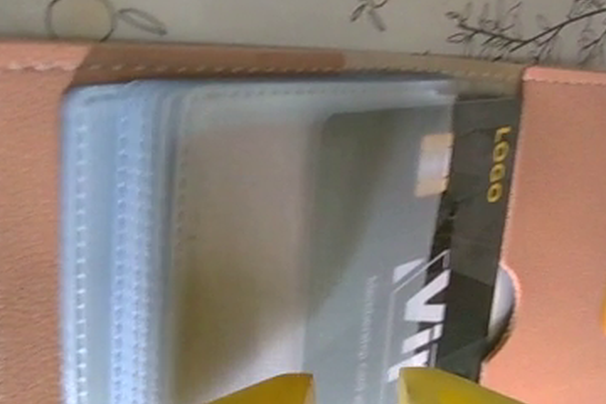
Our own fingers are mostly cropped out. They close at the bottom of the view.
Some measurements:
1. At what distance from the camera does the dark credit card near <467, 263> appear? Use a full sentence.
From the lens, the dark credit card near <467, 263> is about 12.9 centimeters away.
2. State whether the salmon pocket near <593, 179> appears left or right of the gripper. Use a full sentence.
Relative to the gripper, the salmon pocket near <593, 179> is on the right.
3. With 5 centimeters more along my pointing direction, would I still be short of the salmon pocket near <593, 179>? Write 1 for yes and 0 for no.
1
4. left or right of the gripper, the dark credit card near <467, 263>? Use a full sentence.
To center on the dark credit card near <467, 263>, the arm must translate right.
